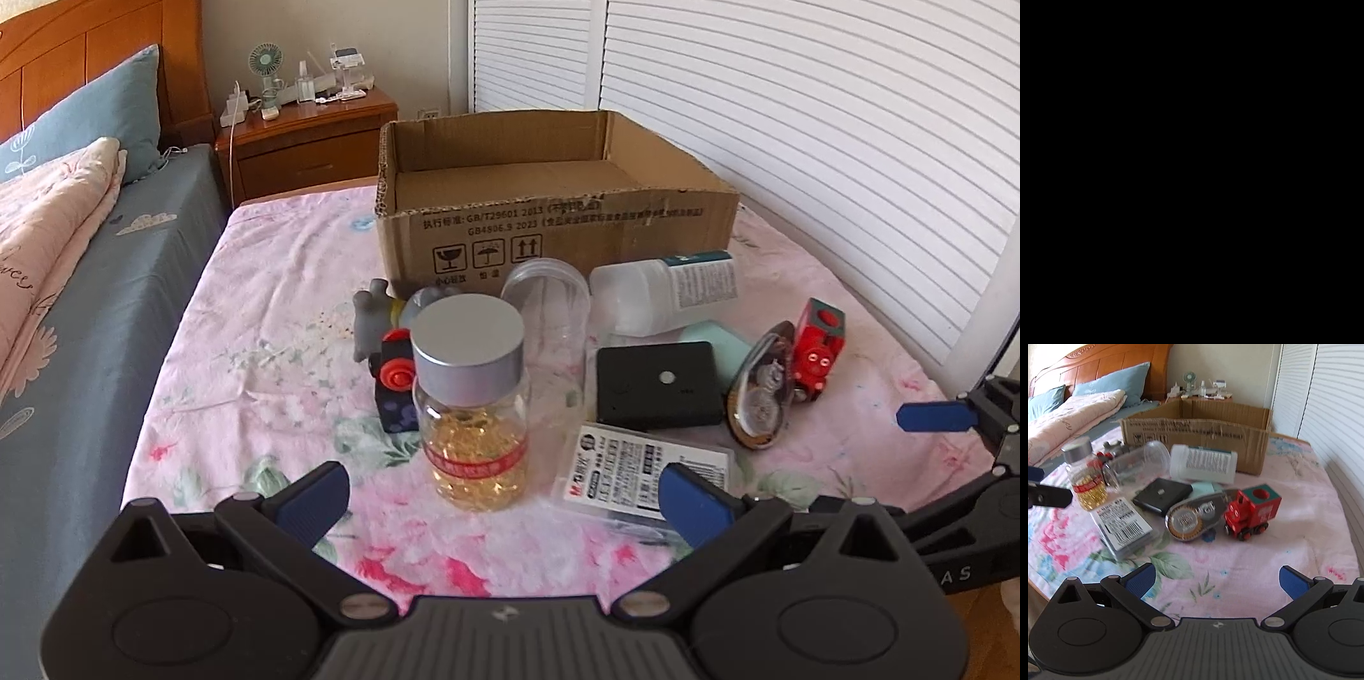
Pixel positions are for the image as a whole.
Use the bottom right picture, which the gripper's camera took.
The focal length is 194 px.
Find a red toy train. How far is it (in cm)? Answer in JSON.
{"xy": [1250, 512], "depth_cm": 17.9}
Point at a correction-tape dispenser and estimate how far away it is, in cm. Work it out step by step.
Position in the image: (1194, 517)
Edge pixels: (1196, 497), (1211, 527)
Size in the image = √((1211 - 1196)² + (527 - 497)²) = 34 px
True size ≈ 3.6 cm
Distance from the camera = focal length · true size / size in the image = 194 · 3.6 / 34 = 20.5 cm
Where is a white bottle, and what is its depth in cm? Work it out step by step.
Position in the image: (1204, 463)
Edge pixels: (1170, 461), (1236, 467)
Size in the image = √((1236 - 1170)² + (467 - 461)²) = 66 px
True size ≈ 8.2 cm
Distance from the camera = focal length · true size / size in the image = 194 · 8.2 / 66 = 24.1 cm
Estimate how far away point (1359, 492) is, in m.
0.372
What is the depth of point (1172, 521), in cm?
19.4
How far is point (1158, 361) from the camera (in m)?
0.993
